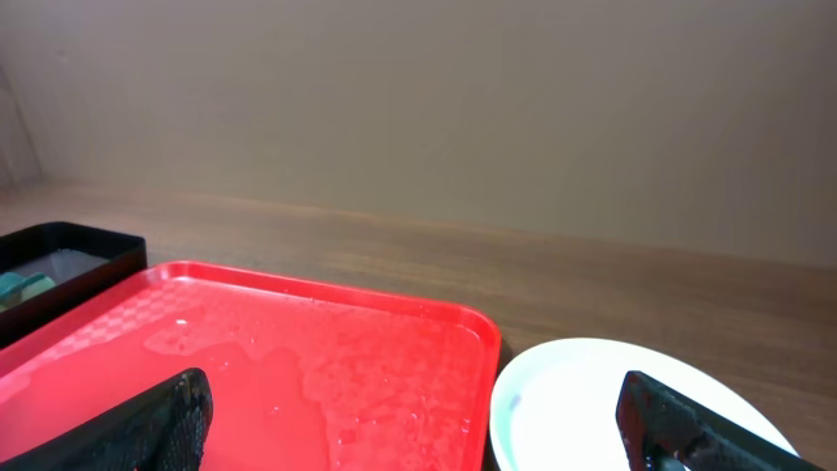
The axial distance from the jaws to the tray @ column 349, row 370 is 20.1 cm.
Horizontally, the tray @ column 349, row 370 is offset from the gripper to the left.
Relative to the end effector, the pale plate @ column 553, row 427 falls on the right.
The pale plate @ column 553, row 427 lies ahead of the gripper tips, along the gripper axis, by 14.5 cm.
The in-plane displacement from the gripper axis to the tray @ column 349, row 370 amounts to 5.5 cm left and 17.8 cm down.
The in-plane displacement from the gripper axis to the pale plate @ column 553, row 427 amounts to 9.8 cm right and 17.8 cm down.
